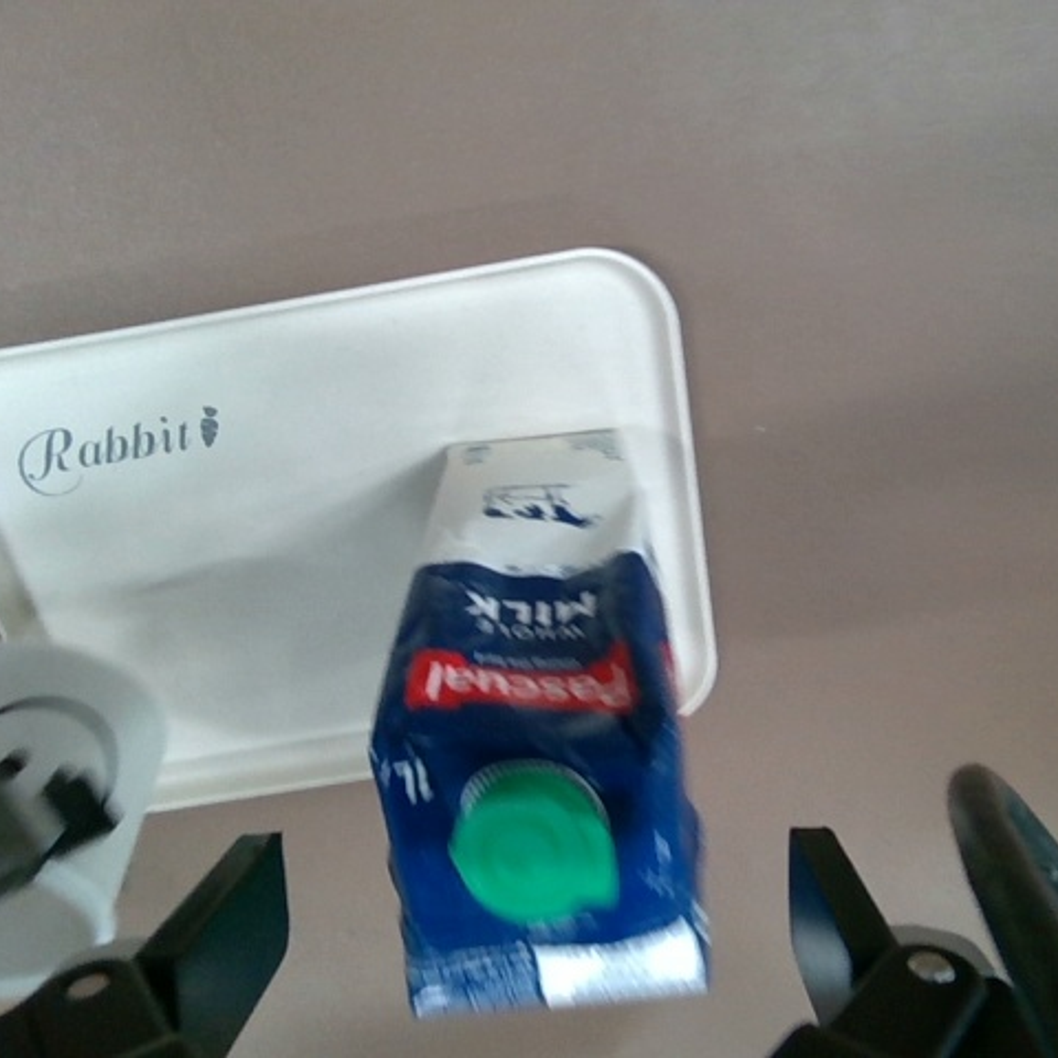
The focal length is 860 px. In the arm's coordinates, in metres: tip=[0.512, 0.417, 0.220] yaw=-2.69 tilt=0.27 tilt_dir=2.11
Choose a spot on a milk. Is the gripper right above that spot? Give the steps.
Milk: pixel (534, 772)
Going straight down, the gripper lands at: (539, 797)
Gap right in the picture ~ -0.002 m
Gap up in the picture ~ 0.001 m
Picture right, in the arm's axes = (cos(yaw), sin(yaw)) = (cos(-2.69), sin(-2.69)) = (-0.900, -0.436)
Picture up, in the arm's axes = (-sin(yaw), cos(yaw)) = (0.436, -0.900)
Move = gap right * picture right + gap up * picture up = -0.002 * (-0.900, -0.436) + 0.001 * (0.436, -0.900) = (0.002, 0.000) m
Target = tip + move = (0.512, 0.417) + (0.002, 0.000) = (0.514, 0.417) m
Length of the move = sqrt(0.002**2 + 0.000**2) = 0.002 m
Lined up (within 0.02 m)? 0.002 < 0.02, so yes
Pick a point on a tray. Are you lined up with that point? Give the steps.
Tray: pixel (283, 554)
Going straight down, the gripper lands at: (539, 797)
Gap right in the picture ~ -0.117 m
Gap up in the picture ~ -0.031 m, ignoring height (the point only appears above the landing spot because of the viewpoint)
Picture right, in the arm's axes = (cos(yaw), sin(yaw)) = (cos(-2.69), sin(-2.69)) = (-0.900, -0.436)
Picture up, in the arm's axes = (-sin(yaw), cos(yaw)) = (0.436, -0.900)
Move = gap right * picture right + gap up * picture up = -0.117 * (-0.900, -0.436) + (-0.031) * (0.436, -0.900) = (0.092, 0.079) m
Target = tip + move = (0.512, 0.417) + (0.092, 0.079) = (0.604, 0.496) m
Length of the move = sqrt(0.092**2 + 0.079**2) = 0.121 m
Lined up (within 0.02 m)? 0.121 >= 0.02, so no
